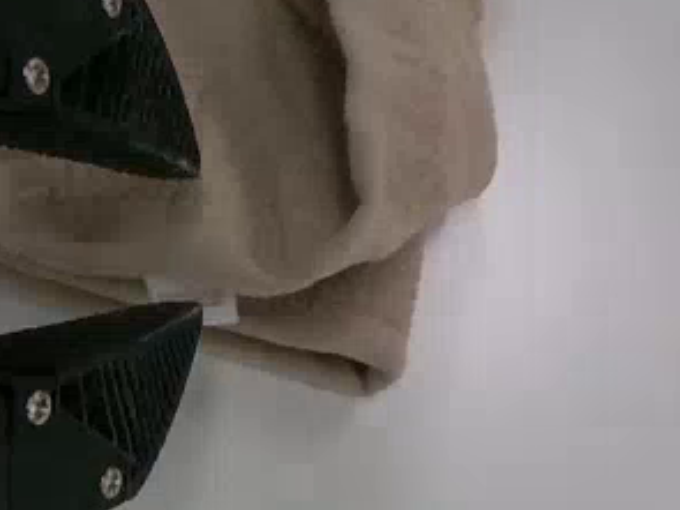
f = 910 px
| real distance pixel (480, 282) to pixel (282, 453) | 4in |
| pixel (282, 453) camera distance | 10in |
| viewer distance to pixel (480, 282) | 13in |
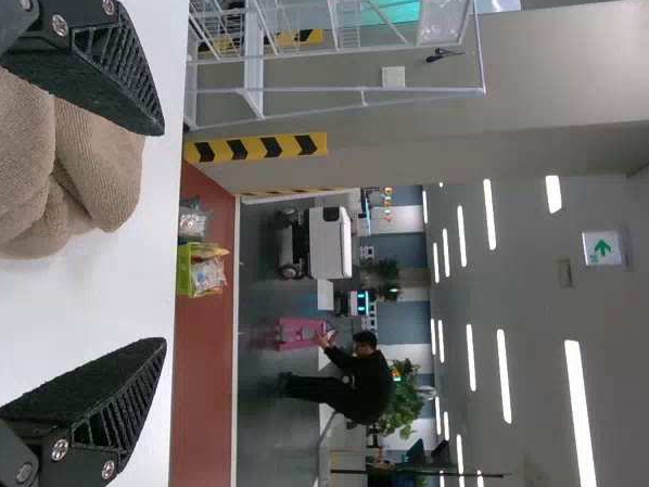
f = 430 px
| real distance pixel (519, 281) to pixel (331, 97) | 154in |
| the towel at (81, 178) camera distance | 13in |
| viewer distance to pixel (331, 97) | 90in |
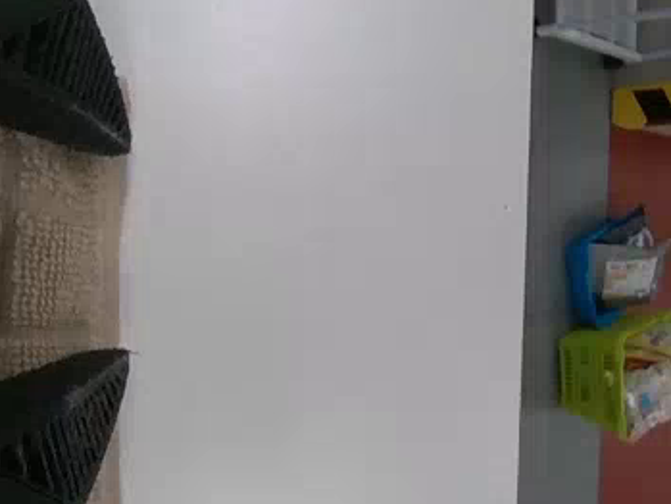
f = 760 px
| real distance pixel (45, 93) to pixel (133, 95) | 2in |
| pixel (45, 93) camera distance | 7in |
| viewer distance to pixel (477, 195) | 12in |
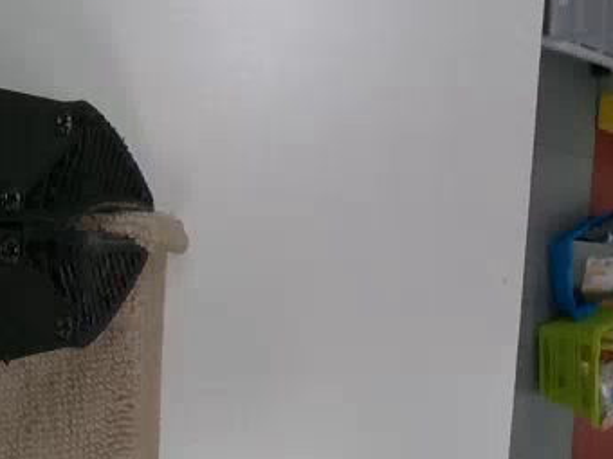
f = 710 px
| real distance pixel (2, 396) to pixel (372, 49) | 7in |
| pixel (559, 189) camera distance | 73in |
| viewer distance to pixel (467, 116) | 12in |
